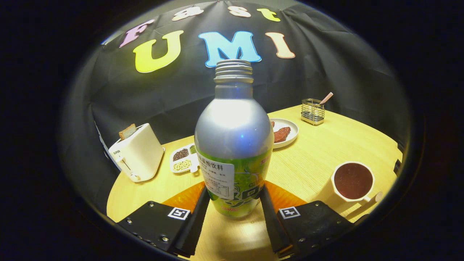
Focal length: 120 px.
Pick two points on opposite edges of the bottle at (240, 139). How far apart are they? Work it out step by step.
Actual size ~ 5.7 cm
Edges: (195, 129), (272, 147)
Size in the image = sqrt((272 - 195)**2 + (147 - 129)**2) = 79 px
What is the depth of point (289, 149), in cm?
26.6
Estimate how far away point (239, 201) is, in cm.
9.9
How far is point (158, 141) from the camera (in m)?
0.35
